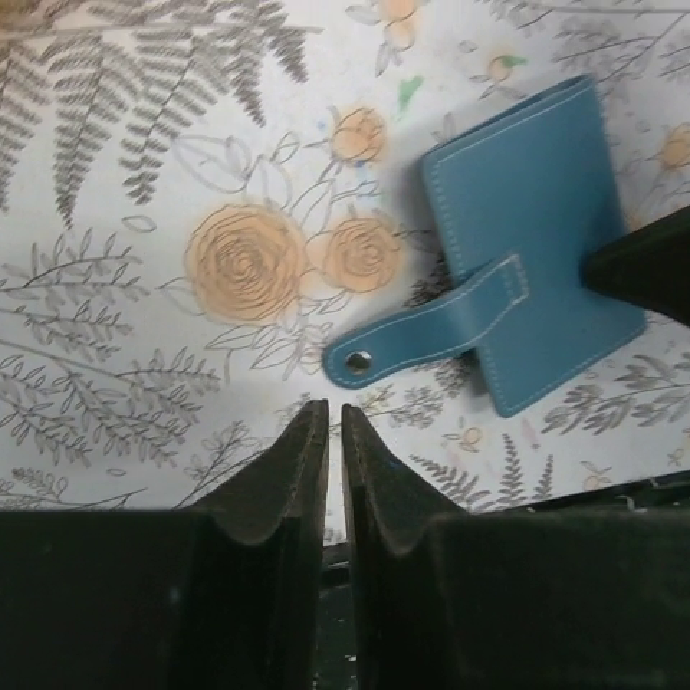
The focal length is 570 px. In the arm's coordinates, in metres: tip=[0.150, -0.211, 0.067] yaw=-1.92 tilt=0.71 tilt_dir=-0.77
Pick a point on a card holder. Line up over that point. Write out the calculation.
Card holder: pixel (521, 187)
Spot straight below the gripper: (282, 364)
Offset right in the picture ≈ 0.078 m
Offset up in the picture ≈ 0.061 m
Picture right, in the arm's axes = (cos(yaw), sin(yaw)) = (cos(-1.92), sin(-1.92)) = (-0.342, -0.940)
Picture up, in the arm's axes = (-sin(yaw), cos(yaw)) = (0.940, -0.342)
Move = offset right × picture right + offset up × picture up = 0.078 × (-0.342, -0.940) + 0.061 × (0.940, -0.342) = (0.031, -0.094) m
New position = tip + move = (0.150, -0.211) + (0.031, -0.094) = (0.181, -0.305) m
Distance to move = √(0.031² + (-0.094)²) = 0.099 m
Lined up before moving (within 0.02 m)? 0.099 ≥ 0.02, so no
